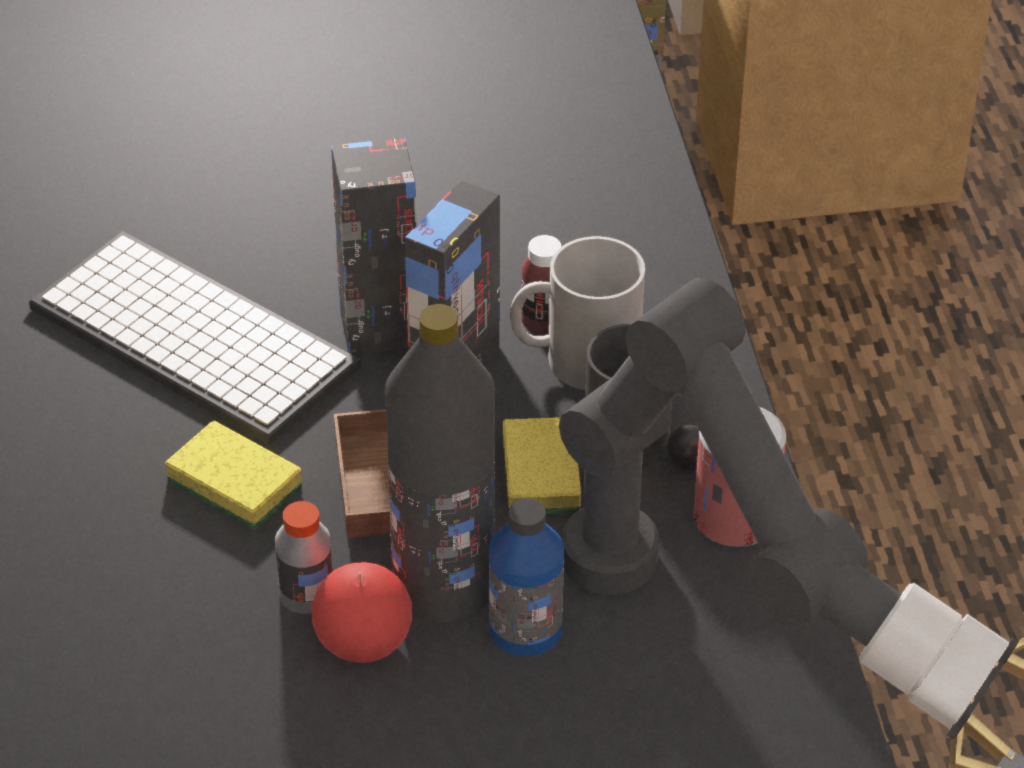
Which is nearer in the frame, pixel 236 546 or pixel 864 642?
pixel 864 642

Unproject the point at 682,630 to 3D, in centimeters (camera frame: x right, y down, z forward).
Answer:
(14.5, 20.9, 229.1)

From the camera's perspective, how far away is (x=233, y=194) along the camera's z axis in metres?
2.702

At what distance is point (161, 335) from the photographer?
99.52 inches

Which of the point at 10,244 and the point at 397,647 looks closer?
the point at 397,647

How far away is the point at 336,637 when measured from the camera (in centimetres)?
222.0

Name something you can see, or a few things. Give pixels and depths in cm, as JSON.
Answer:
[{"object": "sponge", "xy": [234, 475], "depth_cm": 238.7}]

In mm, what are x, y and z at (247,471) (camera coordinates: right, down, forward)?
(-234, 77, 2390)

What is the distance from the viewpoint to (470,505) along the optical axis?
2207mm

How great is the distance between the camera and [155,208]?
268.6cm

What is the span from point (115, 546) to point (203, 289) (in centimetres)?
32.2

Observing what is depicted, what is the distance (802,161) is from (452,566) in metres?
1.680

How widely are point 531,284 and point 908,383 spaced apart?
128.2cm

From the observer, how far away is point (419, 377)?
2.128 metres

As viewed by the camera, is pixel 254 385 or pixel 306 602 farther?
pixel 254 385

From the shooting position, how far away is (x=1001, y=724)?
3.209 m

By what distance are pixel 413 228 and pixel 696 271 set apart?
326mm

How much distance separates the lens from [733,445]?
2055 mm
